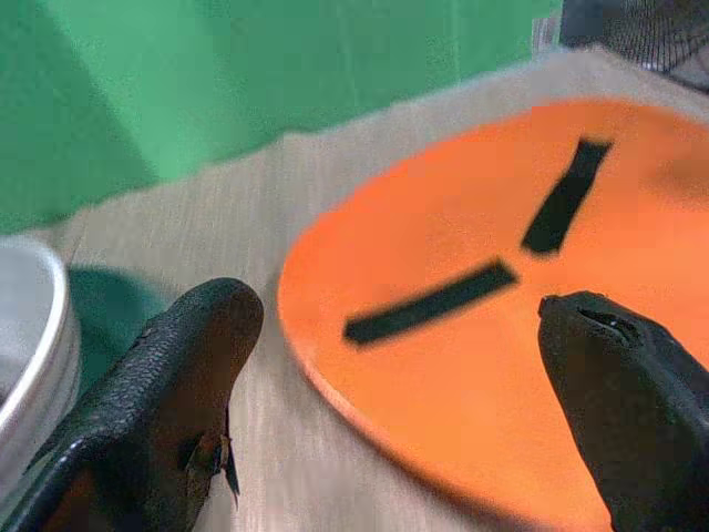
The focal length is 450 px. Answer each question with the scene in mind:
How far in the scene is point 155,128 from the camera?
32.0 cm

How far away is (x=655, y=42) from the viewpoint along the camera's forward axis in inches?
26.39

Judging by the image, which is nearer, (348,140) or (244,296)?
(244,296)

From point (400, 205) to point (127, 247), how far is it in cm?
18.7

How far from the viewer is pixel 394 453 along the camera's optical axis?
0.169 m

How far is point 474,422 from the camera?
0.544ft

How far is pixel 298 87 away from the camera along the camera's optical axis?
32.5 centimetres

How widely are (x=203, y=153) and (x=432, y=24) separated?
0.192 m

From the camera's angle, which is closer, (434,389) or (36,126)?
(434,389)

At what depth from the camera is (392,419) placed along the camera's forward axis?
172 millimetres

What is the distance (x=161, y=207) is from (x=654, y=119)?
0.317m

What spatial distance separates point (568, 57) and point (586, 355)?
33.8 cm

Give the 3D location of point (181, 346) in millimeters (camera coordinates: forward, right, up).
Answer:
(71, -28, -13)

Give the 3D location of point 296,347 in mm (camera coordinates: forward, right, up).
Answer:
(199, -27, -36)

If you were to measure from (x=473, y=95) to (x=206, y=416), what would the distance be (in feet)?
1.061

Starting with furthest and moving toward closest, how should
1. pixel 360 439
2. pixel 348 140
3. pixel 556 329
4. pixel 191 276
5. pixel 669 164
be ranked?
pixel 348 140 > pixel 191 276 > pixel 669 164 > pixel 360 439 > pixel 556 329

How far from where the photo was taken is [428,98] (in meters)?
0.350

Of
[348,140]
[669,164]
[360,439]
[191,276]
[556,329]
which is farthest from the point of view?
[348,140]

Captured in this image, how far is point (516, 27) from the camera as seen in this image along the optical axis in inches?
13.20

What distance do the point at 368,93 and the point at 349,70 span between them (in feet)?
0.077

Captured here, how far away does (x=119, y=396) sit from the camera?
61 mm

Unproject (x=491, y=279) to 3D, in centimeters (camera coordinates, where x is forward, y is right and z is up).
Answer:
(21.4, 6.3, -0.6)

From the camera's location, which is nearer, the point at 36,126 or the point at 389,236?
the point at 389,236
